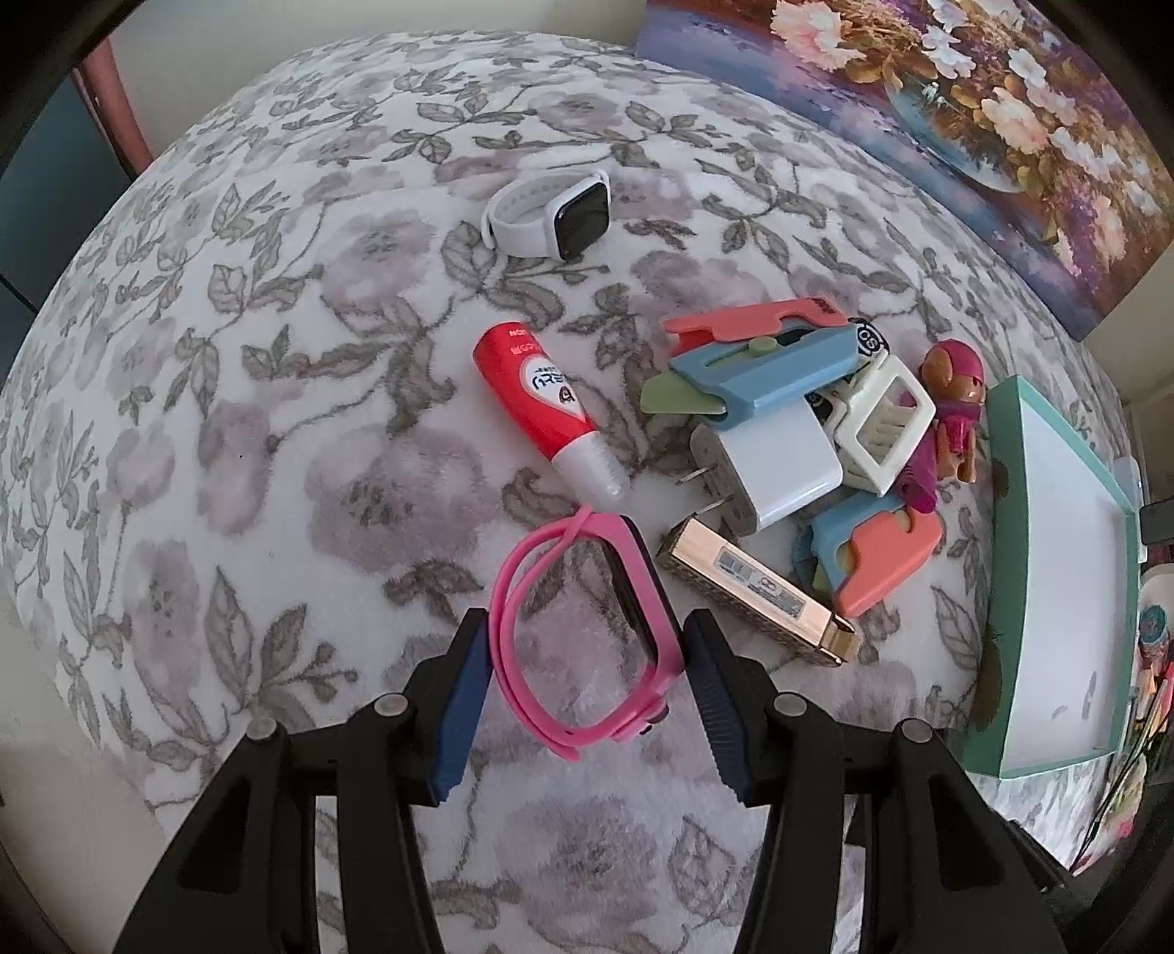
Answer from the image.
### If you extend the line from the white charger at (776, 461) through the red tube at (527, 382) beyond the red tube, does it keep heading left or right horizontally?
Left.

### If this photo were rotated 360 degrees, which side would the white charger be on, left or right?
Right.

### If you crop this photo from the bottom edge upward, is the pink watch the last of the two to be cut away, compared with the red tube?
No.

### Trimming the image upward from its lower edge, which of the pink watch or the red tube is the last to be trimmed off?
The red tube.

